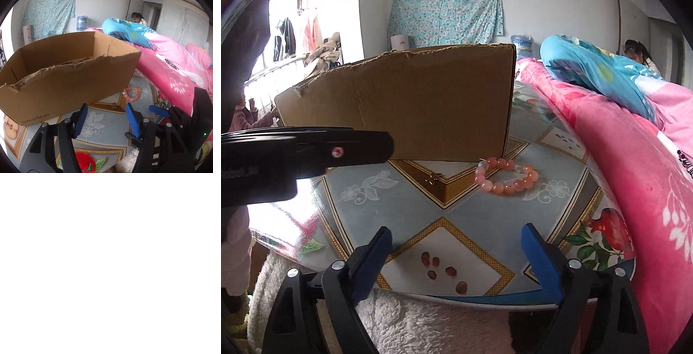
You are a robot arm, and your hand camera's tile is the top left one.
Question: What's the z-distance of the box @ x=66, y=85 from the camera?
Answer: About 10.2cm

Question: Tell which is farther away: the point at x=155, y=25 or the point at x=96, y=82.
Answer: The point at x=155, y=25

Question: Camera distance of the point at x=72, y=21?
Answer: About 141.7cm

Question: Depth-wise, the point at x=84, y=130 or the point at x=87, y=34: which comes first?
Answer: The point at x=84, y=130

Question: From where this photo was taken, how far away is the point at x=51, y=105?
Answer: About 10.7cm

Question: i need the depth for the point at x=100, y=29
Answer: About 70.6cm

